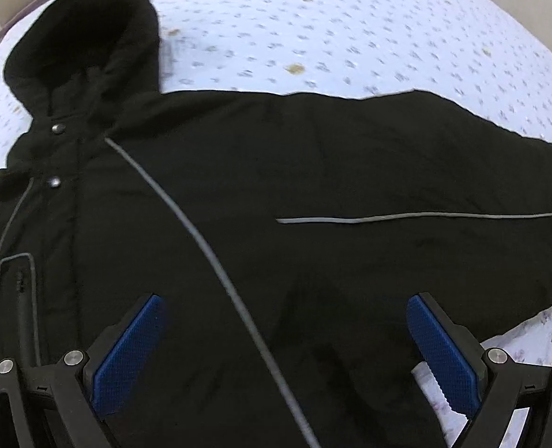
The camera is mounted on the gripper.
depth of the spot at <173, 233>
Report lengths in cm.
Roughly 19.1 cm
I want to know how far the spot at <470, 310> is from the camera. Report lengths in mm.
Roughly 142 mm
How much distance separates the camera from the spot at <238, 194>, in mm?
Roughly 198 mm
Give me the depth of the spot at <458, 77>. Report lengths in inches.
Roughly 10.9 in
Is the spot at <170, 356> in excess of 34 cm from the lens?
No
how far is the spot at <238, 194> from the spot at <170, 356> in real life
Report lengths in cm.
Roughly 11.7 cm
